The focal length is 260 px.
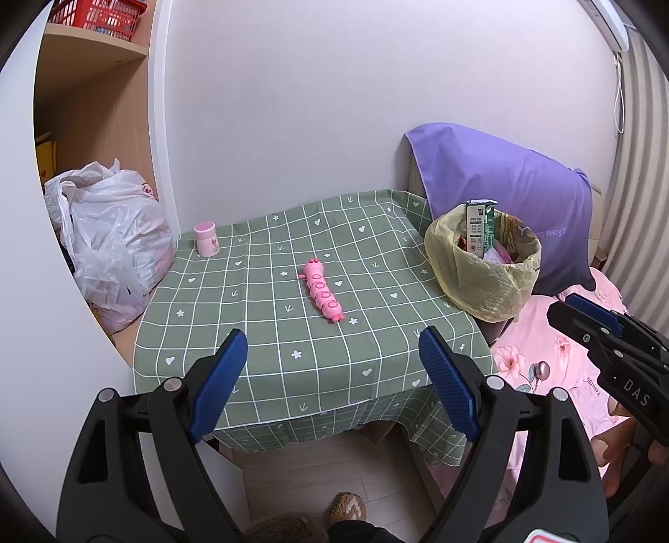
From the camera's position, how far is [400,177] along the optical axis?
0.660 metres

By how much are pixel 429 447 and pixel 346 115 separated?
86.7 cm

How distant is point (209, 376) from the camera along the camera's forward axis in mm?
79

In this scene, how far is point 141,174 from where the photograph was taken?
16.75 inches

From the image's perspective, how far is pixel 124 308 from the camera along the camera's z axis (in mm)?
325

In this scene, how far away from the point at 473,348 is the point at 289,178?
0.551 metres

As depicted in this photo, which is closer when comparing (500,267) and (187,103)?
(500,267)

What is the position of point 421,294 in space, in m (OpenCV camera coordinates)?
(0.173, 0.051, 0.477)

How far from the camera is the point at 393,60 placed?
1.525ft

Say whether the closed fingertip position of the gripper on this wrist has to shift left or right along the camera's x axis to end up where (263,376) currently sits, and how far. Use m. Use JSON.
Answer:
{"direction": "left", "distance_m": 0.095}

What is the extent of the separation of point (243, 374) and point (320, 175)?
485 millimetres

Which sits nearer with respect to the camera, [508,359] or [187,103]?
[187,103]

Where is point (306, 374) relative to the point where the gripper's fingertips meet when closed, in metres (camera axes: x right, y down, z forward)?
(-0.035, 0.114, 0.208)

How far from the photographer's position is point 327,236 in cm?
60.3

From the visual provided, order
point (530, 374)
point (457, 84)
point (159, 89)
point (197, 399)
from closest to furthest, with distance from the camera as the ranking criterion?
1. point (197, 399)
2. point (159, 89)
3. point (530, 374)
4. point (457, 84)

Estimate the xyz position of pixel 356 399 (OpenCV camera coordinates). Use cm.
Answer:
(4.1, 21.7, 38.4)

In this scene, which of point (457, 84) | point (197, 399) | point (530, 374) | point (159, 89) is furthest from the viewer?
point (457, 84)

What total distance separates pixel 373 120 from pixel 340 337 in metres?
0.506

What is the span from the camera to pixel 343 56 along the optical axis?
17.49 inches

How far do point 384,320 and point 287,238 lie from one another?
317 millimetres

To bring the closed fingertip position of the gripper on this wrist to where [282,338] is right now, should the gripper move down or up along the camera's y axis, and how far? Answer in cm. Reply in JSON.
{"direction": "down", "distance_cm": 7.2}

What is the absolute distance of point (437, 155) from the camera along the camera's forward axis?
57.4 cm

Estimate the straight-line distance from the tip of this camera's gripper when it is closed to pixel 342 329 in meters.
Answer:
0.275

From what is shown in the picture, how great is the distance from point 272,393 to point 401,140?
637mm

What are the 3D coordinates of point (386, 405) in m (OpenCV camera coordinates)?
(0.134, 0.333, 0.551)

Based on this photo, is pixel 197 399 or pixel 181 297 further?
pixel 181 297

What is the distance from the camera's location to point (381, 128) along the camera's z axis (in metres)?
0.569
